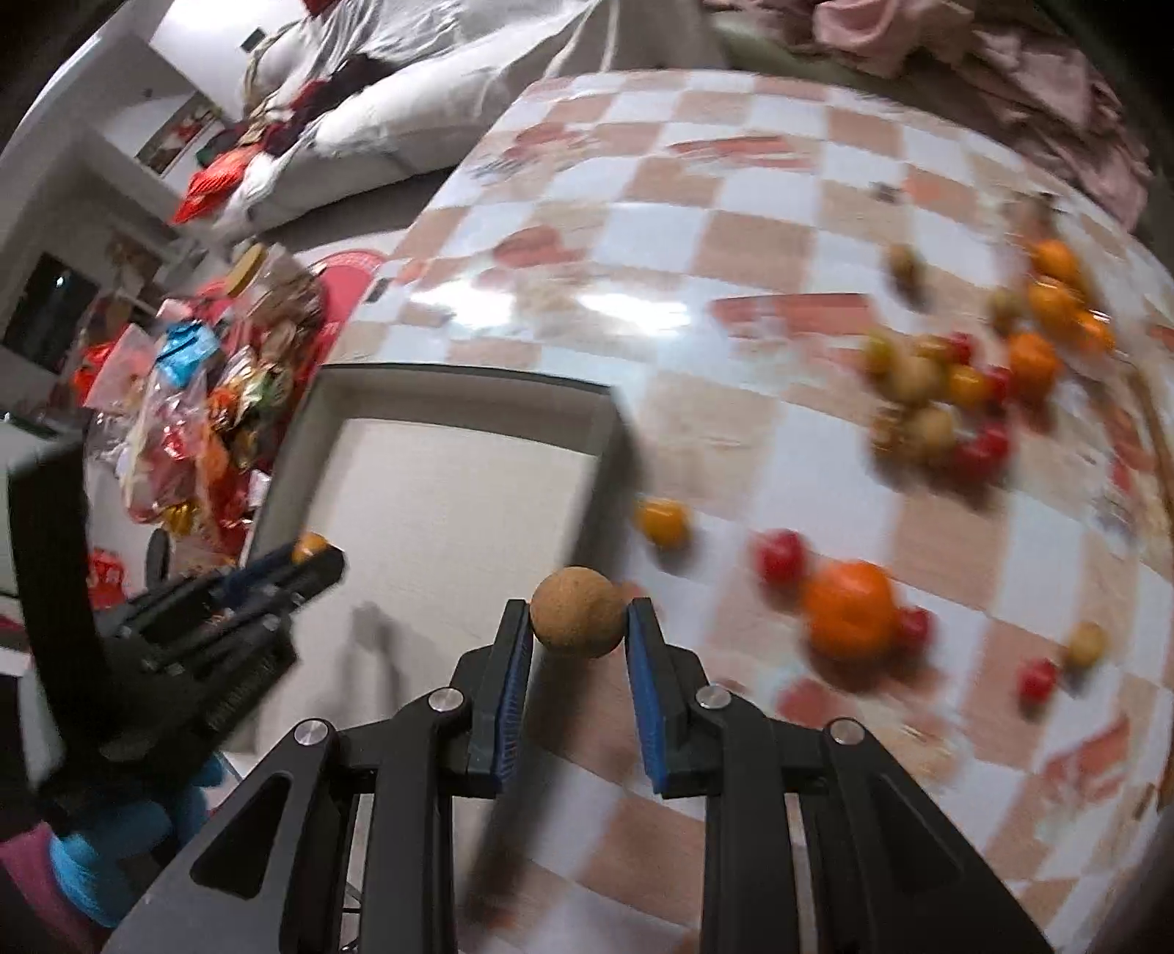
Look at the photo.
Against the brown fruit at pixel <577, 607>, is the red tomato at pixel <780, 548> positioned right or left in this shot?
right
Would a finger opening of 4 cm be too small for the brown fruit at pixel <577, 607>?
no
